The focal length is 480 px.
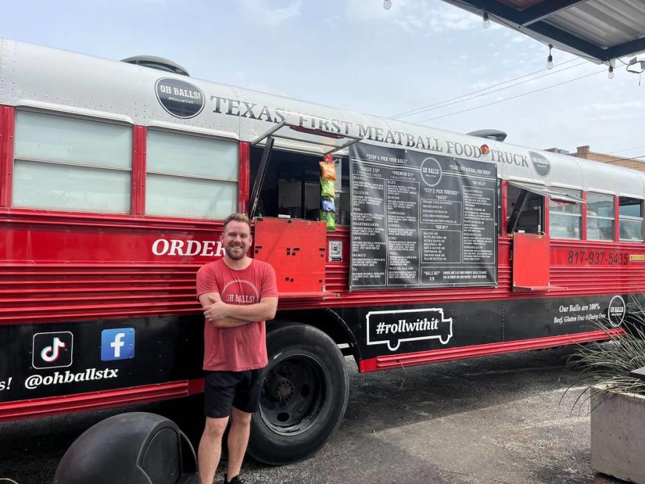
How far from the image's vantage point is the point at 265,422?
3768 mm

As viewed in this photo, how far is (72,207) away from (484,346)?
421cm

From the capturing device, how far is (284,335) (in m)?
3.80

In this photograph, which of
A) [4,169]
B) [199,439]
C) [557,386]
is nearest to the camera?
[4,169]

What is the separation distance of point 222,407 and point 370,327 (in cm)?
179

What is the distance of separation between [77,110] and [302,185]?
2.07 m

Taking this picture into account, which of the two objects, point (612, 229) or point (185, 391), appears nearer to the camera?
point (185, 391)

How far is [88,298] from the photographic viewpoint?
126 inches

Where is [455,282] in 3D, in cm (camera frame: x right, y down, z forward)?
(137, 42, 493)

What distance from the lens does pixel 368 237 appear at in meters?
4.36

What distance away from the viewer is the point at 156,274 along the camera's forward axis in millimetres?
3463

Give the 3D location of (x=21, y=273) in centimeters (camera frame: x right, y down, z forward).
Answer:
(-188, 20, 298)

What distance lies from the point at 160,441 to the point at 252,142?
8.47ft

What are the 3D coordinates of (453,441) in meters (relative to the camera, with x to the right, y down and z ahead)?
(1.19, 1.81, 4.34)

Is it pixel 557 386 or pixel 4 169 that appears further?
pixel 557 386

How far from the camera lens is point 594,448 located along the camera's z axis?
372 cm

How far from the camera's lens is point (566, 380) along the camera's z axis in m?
6.56

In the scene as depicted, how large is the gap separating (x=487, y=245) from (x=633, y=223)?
3.09 metres

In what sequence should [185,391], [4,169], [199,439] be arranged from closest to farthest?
[4,169] → [185,391] → [199,439]

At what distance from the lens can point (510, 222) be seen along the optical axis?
5.54 m

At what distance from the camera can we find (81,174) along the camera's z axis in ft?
10.6

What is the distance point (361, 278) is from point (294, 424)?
54.1 inches

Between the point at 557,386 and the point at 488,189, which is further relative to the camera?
the point at 557,386
